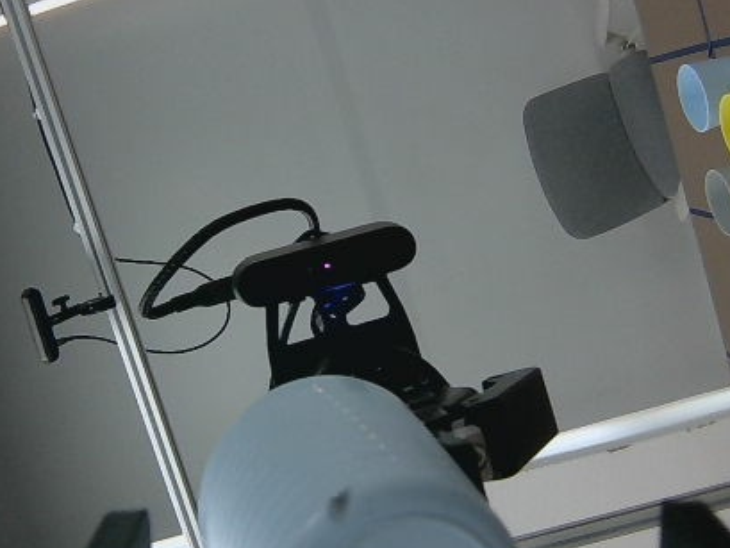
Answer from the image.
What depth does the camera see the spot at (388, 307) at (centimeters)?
About 42.6 centimeters.
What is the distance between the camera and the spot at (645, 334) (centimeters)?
About 251.1 centimeters.
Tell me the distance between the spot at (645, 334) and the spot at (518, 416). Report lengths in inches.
About 91.9 inches.
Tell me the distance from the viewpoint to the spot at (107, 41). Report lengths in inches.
About 98.5 inches.
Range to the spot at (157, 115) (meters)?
About 2.526 meters.
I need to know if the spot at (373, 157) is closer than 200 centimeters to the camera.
No.
